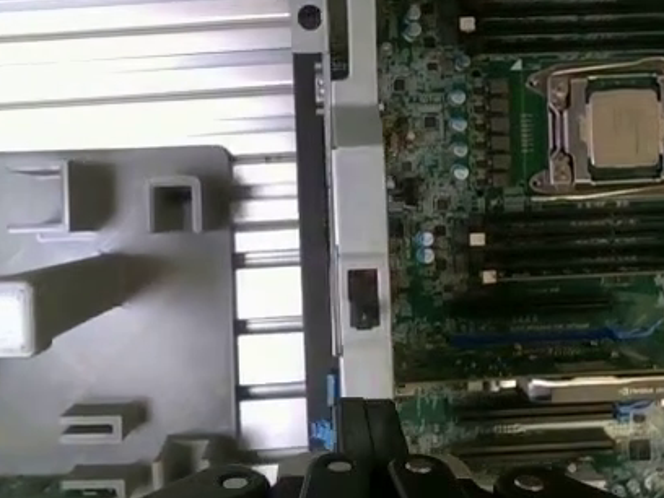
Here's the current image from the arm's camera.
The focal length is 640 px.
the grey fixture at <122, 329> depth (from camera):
37 centimeters.
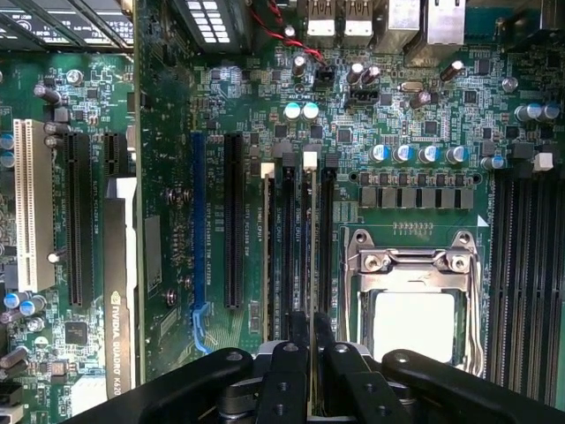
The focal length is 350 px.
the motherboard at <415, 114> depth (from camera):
18 centimeters.
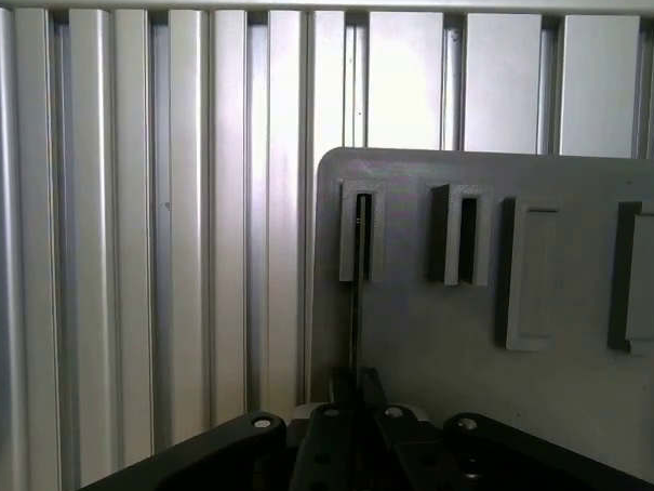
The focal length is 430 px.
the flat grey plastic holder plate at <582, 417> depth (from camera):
17 centimeters.
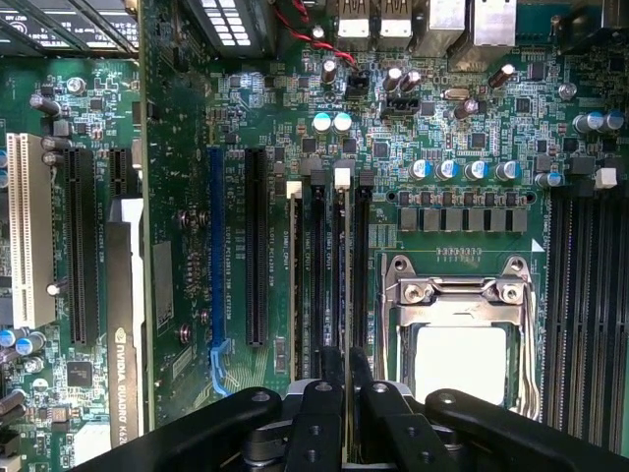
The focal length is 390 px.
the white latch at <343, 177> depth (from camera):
16 centimeters.
